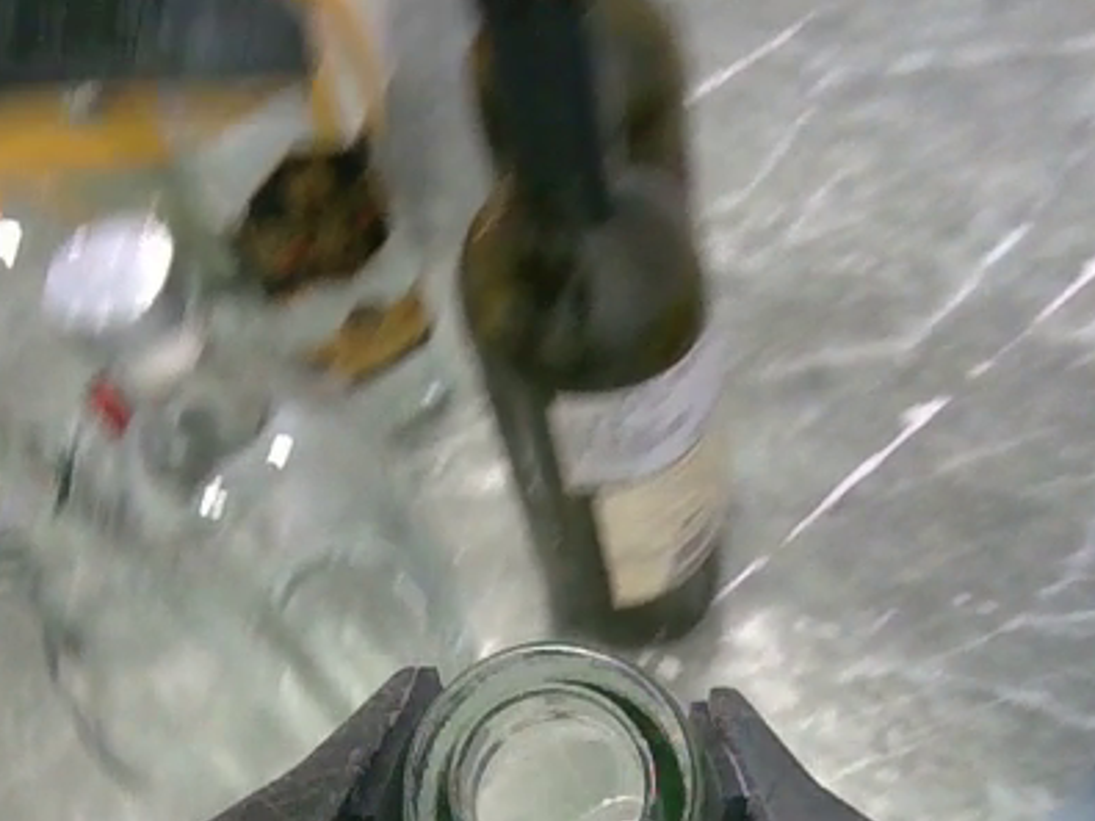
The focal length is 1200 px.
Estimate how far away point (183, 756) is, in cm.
48.5
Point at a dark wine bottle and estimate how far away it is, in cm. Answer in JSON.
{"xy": [579, 255], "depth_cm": 31.5}
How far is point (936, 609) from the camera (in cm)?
48.7
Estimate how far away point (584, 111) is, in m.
0.282
